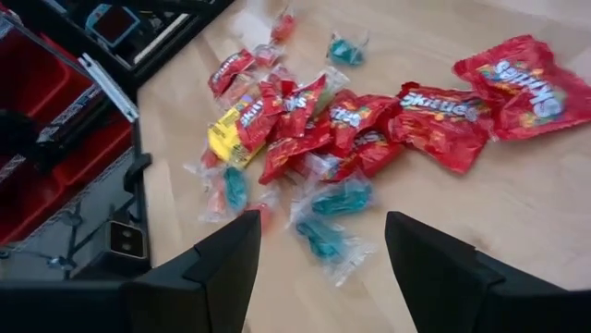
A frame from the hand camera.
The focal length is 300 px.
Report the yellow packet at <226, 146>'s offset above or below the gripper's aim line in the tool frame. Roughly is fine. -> 40 mm down
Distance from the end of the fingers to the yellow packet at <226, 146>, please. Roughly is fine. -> 251 mm
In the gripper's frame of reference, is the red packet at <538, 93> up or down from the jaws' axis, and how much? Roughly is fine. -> 34 mm up
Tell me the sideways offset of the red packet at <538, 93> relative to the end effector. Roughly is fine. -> 147 mm to the right
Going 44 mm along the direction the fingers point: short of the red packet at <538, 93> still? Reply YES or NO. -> YES
